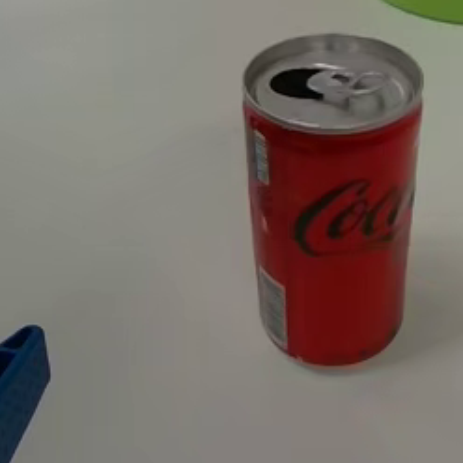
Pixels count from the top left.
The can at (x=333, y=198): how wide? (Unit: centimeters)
5.0 centimeters or so.

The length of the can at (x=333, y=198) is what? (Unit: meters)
Probably 0.111 meters.

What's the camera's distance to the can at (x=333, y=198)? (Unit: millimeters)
Close to 206 millimeters.

